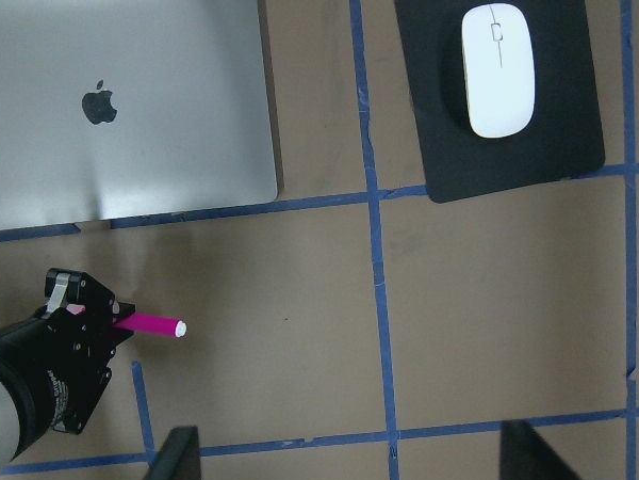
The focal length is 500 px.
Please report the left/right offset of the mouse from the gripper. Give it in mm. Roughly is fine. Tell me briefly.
Maybe 144 mm to the right.

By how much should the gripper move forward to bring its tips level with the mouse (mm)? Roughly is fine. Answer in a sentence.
The mouse is 282 mm ahead.

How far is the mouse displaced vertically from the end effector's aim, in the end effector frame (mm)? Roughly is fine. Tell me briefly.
216 mm up.

